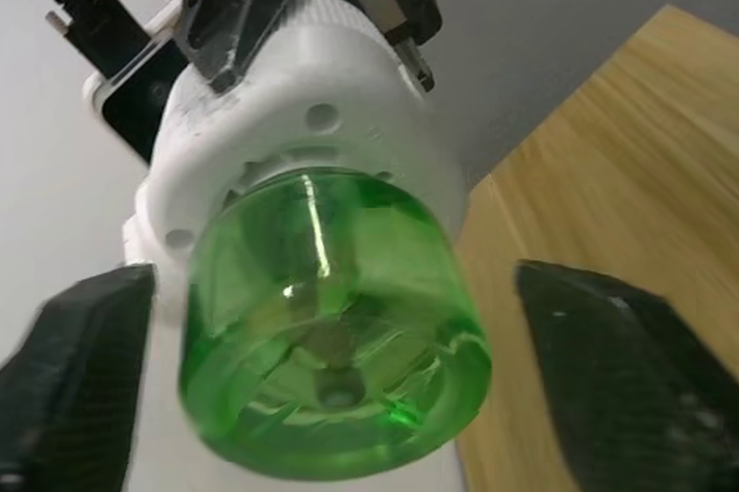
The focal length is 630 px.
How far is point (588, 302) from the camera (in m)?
0.082
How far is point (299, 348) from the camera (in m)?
0.093
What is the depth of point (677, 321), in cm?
7.4
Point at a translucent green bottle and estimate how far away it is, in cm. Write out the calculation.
Pixel: (337, 359)
Opposite edges: (264, 183), (371, 472)
Apparent size = √((371 − 264)² + (472 − 183)²) = 308 px
True size ≈ 5.0 cm
Depth = focal length × true size ÷ apparent size = 630 × 5.0 ÷ 308 = 10.2 cm
